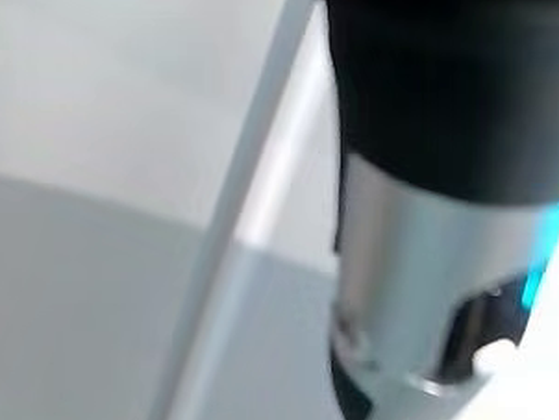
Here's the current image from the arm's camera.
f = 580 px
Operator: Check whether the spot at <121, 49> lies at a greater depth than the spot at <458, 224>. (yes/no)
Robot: Yes
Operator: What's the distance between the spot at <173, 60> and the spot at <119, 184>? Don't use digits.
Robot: Five centimetres
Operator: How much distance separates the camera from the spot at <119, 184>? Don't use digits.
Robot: Twenty-one centimetres
